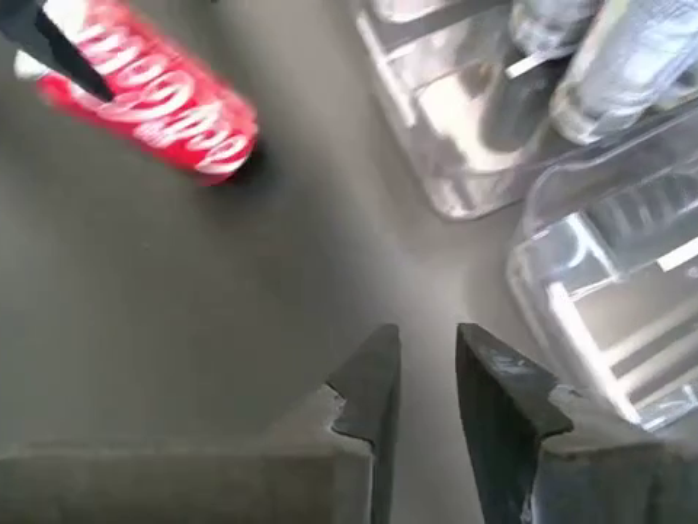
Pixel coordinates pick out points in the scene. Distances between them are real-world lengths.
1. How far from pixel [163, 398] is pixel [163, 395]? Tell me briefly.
They're about 0.2 cm apart.
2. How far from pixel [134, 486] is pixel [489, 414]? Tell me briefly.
They're about 6.6 cm apart.
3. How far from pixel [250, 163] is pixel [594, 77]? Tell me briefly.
They're about 23.8 cm apart.
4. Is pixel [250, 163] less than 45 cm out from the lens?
yes
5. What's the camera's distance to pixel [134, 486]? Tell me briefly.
Close to 3.6 cm.
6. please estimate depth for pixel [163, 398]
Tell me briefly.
Roughly 32.4 cm.
